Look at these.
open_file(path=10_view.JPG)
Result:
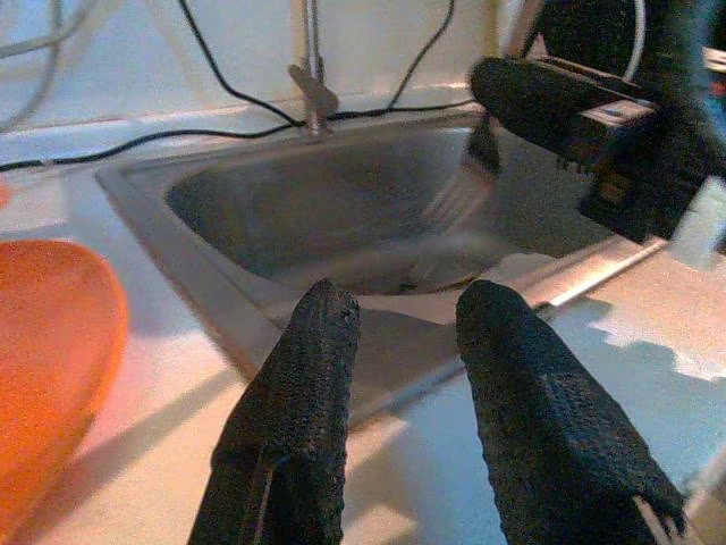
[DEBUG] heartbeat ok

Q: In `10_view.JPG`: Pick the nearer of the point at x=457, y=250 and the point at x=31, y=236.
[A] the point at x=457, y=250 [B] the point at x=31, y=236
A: B
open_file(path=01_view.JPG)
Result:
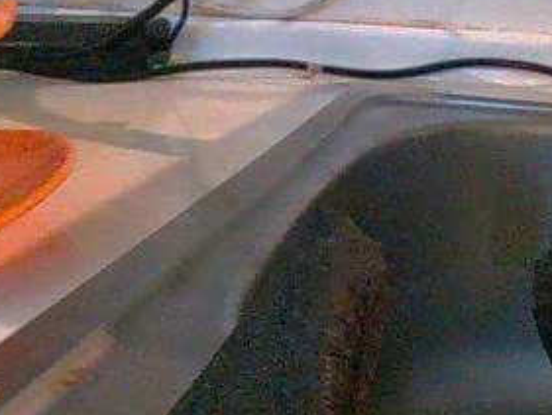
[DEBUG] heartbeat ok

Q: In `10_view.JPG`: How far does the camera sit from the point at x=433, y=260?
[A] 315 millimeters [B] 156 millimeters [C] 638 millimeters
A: C
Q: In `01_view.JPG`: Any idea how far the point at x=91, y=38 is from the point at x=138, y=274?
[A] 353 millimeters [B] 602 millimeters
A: A
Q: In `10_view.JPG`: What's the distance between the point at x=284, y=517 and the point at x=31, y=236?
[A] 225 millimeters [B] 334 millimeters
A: B
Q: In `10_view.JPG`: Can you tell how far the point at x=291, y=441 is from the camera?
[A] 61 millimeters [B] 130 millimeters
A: A
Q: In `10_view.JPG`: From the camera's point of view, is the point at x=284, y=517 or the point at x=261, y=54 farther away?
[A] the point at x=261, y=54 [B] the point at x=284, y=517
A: A
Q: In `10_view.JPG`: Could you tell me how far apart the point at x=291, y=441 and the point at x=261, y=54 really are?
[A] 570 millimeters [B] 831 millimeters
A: A
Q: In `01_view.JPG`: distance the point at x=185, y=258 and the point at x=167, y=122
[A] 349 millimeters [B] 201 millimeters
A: B
